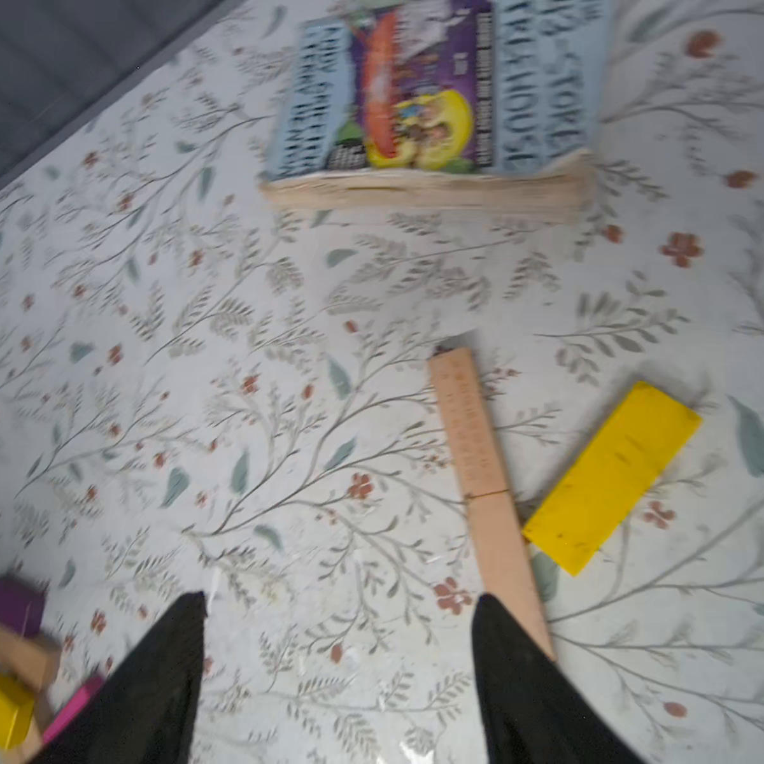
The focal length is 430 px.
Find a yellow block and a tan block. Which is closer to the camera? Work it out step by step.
Yellow block: at (650, 425), depth ≈ 20.2 cm
Tan block: at (30, 656), depth ≈ 34.6 cm
Depths: 20.2 < 34.6
Closer to the camera: yellow block
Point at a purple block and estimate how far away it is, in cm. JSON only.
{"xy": [13, 603], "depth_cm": 36.1}
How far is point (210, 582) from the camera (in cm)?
30.4
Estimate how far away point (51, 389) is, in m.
0.40
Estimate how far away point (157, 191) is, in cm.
37.9
